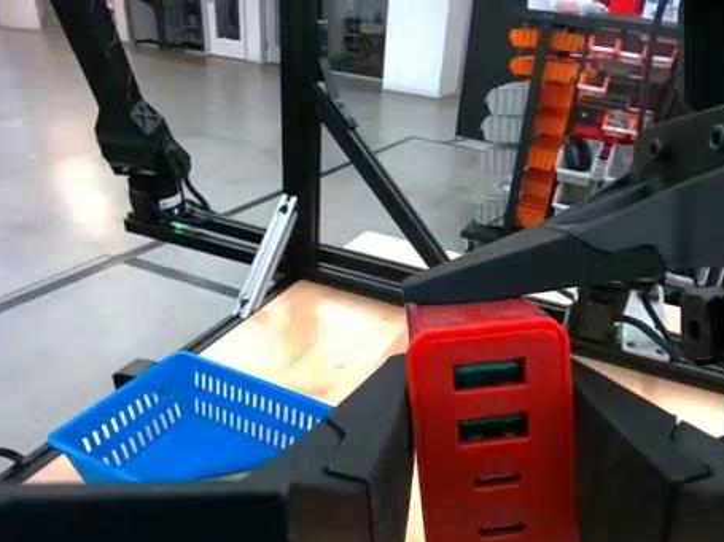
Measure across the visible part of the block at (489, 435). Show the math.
Actual size ~ 2.7 cm
Edges: (414, 439), (571, 431)
Size in the image = sqrt((571 - 414)**2 + (439 - 431)**2) = 157 px
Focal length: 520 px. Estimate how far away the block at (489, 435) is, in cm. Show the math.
Depth = focal length * actual size / size in the image = 520 * 2.7 / 157 = 8.9 cm
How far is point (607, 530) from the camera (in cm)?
7.7
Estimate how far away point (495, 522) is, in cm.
9.0
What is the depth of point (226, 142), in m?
3.850
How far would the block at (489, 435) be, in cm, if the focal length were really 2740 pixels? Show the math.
Depth = focal length * actual size / size in the image = 2740 * 2.7 / 157 = 47.1 cm
